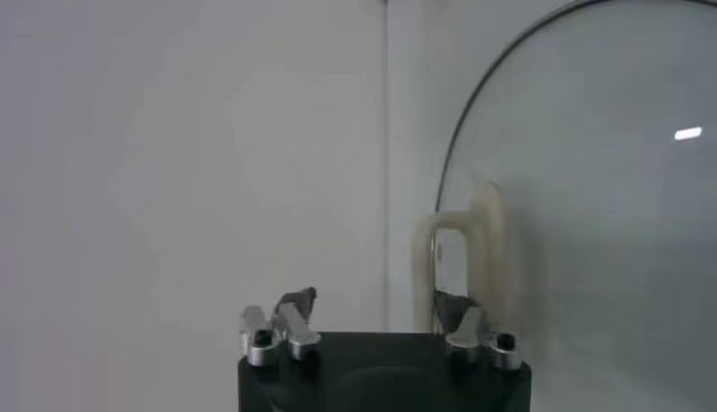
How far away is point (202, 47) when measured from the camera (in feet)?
1.656

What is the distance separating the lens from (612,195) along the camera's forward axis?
6.25 inches

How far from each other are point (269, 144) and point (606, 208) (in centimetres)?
43.4

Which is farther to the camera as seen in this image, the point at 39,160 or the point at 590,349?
the point at 39,160

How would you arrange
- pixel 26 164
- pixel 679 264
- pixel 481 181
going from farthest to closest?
pixel 26 164 > pixel 481 181 > pixel 679 264

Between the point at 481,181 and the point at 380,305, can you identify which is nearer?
the point at 481,181

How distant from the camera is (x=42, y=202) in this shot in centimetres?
47.0

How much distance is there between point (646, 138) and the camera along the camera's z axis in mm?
144

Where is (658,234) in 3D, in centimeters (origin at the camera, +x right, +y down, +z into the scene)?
(11.5, 1.0, 14.0)

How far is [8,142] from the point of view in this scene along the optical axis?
0.467m

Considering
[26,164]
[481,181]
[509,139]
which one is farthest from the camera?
[26,164]

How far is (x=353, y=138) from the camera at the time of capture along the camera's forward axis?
53.3 centimetres

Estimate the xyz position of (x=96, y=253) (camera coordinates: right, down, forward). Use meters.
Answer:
(-0.345, 0.060, 0.478)

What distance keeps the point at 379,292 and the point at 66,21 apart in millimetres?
554

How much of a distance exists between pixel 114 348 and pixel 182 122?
31.1cm

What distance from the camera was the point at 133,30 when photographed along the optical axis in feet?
1.613

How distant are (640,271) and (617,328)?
2.8cm

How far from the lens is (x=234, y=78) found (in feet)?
1.674

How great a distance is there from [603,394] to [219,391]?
478 millimetres

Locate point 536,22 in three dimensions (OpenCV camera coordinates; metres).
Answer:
(0.099, -0.103, 0.205)

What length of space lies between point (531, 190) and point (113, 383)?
551 millimetres

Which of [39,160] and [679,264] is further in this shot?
[39,160]

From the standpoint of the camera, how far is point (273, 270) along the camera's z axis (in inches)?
20.15
